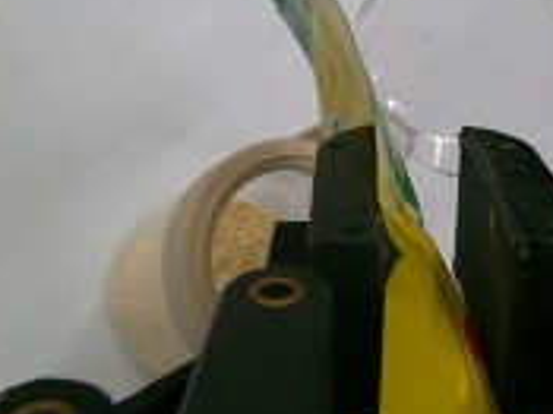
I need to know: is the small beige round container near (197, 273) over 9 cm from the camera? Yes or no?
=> yes
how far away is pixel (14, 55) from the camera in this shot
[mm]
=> Approximately 281 mm.
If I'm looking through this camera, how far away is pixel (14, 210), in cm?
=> About 27 cm from the camera.
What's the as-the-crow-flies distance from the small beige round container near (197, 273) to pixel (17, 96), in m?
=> They're about 0.13 m apart.
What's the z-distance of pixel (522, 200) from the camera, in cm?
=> It's about 8 cm away.
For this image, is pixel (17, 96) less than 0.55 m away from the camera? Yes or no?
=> yes
